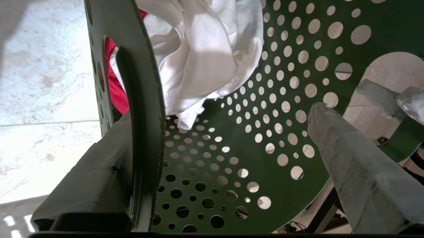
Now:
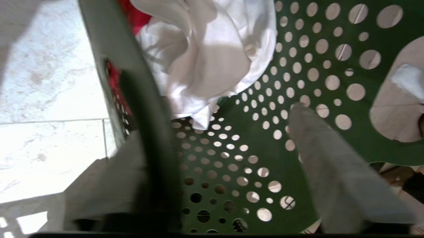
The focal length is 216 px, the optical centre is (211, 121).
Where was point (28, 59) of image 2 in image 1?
[40, 64]
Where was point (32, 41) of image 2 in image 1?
[45, 47]
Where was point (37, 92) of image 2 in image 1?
[47, 94]
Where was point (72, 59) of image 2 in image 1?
[81, 64]
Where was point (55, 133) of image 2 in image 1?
[63, 133]
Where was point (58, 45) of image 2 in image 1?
[69, 51]
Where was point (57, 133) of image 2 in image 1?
[65, 133]
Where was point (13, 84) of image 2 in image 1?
[26, 87]
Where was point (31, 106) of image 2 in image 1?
[41, 108]
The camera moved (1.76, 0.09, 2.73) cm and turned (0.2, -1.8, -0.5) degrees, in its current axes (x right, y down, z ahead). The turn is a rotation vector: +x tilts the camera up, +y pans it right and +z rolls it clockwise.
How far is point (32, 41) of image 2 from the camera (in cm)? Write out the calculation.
Same point in image 1: (45, 47)
Lens distortion: small
Corrected for the turn = (45, 47) rotated by (-0.2, 1.8, 0.5) degrees = (56, 48)
Disparity in x = 56 - 32 = 24 px
Pixels from centre = 56 - 211 = -155 px
Depth = (focal length * move right - pixels from centre * move ahead) / disparity = (216 * 1.76 - (-155) * 2.73) / 24 = (380.16 - (-423.15)) / 24 = 803.31 / 24 = 33.5 cm
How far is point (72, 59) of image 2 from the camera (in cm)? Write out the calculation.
Same point in image 1: (81, 64)
Lens distortion: small
Corrected for the turn = (81, 64) rotated by (-0.2, 1.8, 0.5) degrees = (91, 65)
Disparity in x = 91 - 72 = 19 px
Pixels from centre = 91 - 211 = -120 px
Depth = (focal length * move right - pixels from centre * move ahead) / disparity = (216 * 1.76 - (-120) * 2.73) / 19 = (380.16 - (-327.6)) / 19 = 707.76 / 19 = 37.3 cm
